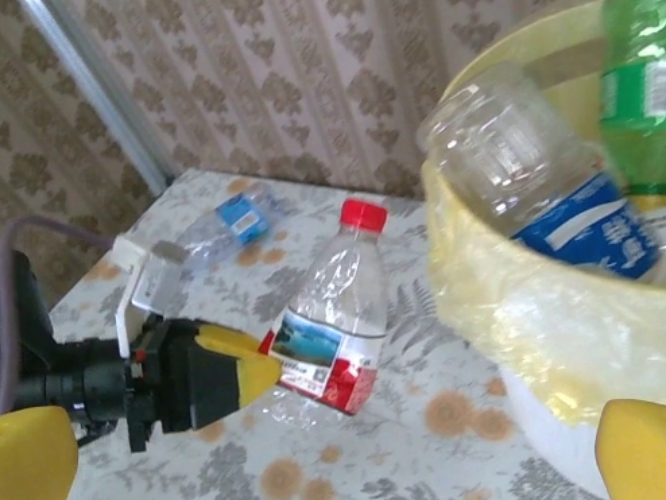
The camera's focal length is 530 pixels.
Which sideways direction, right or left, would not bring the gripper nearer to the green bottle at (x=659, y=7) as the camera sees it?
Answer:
left
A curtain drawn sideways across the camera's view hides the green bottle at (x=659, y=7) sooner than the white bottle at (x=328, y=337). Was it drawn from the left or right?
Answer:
right
